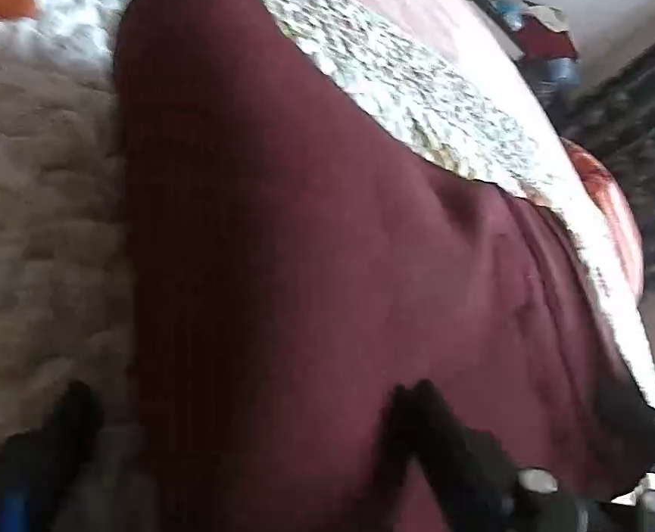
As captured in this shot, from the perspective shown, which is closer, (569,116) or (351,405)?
(351,405)

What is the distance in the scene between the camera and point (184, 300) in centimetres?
9.9

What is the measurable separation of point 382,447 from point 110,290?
8.2 cm

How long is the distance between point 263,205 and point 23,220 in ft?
0.22

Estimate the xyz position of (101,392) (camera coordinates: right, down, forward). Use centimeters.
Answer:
(-5.5, 3.2, 10.2)

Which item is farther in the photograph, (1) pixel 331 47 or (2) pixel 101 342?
(1) pixel 331 47

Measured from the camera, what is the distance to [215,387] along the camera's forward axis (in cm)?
9.1

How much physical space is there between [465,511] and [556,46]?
2348 millimetres

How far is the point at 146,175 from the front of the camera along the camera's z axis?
109 mm

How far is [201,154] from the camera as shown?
10.5cm

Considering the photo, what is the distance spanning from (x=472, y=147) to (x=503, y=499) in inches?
13.80

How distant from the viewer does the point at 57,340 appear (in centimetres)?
9.9

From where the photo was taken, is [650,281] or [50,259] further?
[650,281]

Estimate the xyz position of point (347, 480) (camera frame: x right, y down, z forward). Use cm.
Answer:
(0.6, 4.7, 9.4)

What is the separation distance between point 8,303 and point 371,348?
0.299ft

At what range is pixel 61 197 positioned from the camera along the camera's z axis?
4.57 inches

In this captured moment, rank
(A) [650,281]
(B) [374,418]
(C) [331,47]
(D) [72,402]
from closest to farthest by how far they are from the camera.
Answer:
(D) [72,402]
(B) [374,418]
(C) [331,47]
(A) [650,281]

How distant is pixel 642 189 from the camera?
6.957 feet

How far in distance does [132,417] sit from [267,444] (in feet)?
0.14

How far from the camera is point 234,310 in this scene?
0.311ft

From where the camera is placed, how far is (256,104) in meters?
0.11

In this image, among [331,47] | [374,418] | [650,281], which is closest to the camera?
[374,418]

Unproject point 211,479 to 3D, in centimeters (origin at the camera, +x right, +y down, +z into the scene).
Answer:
(-2.2, 4.3, 8.3)
